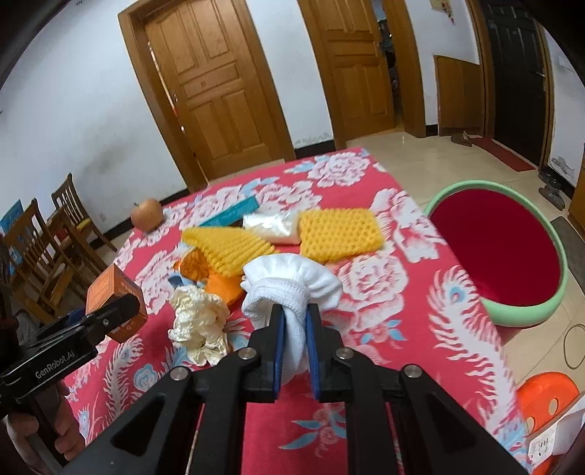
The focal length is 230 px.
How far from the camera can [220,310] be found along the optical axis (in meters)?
0.169

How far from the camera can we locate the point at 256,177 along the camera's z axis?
42.1 cm

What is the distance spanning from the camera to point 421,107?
60.23 inches

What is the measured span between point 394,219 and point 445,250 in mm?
73

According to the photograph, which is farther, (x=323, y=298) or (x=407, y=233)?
(x=407, y=233)

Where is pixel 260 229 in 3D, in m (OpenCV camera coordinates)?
(-0.037, -0.027, 0.247)

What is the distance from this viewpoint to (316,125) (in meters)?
1.611

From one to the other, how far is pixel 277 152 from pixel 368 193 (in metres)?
1.852

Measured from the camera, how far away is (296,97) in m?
1.425

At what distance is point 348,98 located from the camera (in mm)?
1679

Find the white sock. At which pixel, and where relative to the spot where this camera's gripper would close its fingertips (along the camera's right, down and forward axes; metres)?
[289,292], offset (-0.003, -0.017, -0.017)

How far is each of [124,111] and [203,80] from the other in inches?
28.22

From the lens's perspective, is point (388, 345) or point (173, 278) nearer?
point (388, 345)

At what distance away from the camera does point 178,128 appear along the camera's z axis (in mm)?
1557

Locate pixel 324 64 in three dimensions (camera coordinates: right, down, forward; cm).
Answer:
(23.7, -145.0, 125.3)

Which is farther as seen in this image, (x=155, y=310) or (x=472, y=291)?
(x=155, y=310)

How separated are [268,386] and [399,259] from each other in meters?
0.179

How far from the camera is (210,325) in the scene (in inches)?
6.31
